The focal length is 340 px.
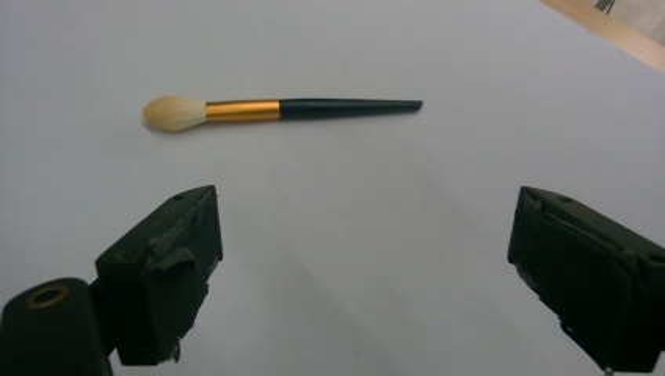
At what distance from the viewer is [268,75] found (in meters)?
0.248

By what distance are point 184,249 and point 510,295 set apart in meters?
0.176

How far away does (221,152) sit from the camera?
209 mm

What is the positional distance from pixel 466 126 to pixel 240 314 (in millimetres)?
194

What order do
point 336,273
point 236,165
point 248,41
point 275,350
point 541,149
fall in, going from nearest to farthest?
point 275,350 < point 336,273 < point 236,165 < point 541,149 < point 248,41

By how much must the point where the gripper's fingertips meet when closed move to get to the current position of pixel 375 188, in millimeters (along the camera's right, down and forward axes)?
(18, -6, 96)

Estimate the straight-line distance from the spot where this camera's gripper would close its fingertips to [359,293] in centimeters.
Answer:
7.9

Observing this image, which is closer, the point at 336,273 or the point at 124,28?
the point at 336,273

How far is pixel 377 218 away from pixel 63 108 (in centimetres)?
20.5

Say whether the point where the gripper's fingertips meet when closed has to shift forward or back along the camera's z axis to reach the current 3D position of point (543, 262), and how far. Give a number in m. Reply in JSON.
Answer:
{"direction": "back", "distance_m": 0.034}

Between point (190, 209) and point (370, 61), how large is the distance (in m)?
0.227

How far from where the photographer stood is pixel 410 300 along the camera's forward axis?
17.7cm

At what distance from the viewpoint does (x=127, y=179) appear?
0.192m

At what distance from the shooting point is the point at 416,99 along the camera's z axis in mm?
254

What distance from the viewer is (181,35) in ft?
0.845

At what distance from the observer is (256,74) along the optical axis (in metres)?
0.247

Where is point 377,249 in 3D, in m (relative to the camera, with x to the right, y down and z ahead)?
(0.025, 0.035, 0.189)

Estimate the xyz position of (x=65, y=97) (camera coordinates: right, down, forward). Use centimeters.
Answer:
(-17.0, -5.7, 21.5)

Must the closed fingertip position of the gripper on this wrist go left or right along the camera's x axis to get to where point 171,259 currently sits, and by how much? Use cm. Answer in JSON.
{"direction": "left", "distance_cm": 4.1}

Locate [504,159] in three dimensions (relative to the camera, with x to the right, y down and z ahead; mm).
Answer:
(119, -20, 234)

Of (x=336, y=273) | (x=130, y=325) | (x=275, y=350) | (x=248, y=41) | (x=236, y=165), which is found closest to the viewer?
(x=130, y=325)

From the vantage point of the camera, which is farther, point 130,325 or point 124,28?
point 124,28

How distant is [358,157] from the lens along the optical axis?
220 millimetres

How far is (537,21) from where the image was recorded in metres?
0.332

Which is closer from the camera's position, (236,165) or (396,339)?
(396,339)

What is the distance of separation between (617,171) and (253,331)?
10.40 inches

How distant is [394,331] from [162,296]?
0.426 ft
